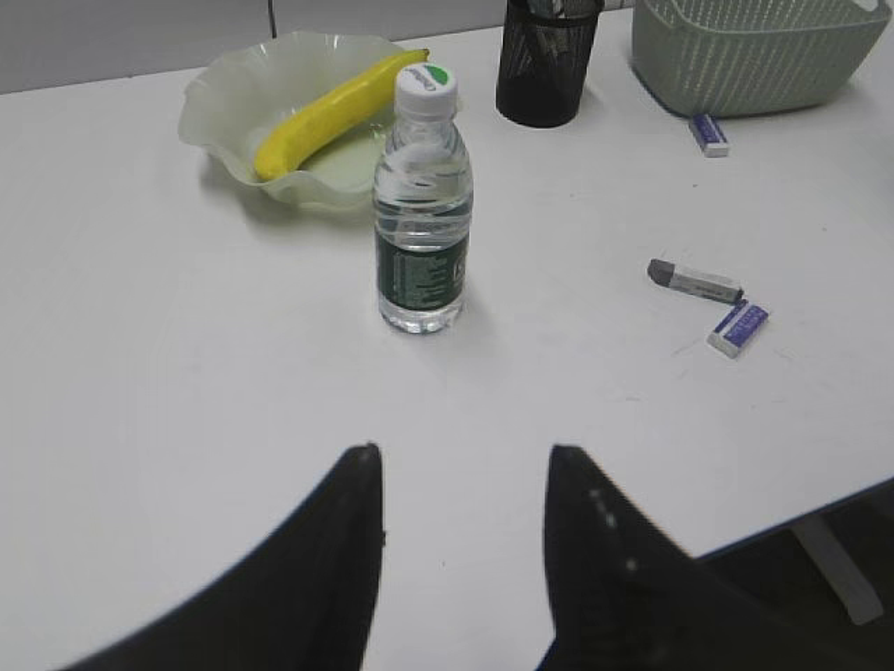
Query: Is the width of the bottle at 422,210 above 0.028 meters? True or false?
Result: true
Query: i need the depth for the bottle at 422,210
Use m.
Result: 0.374
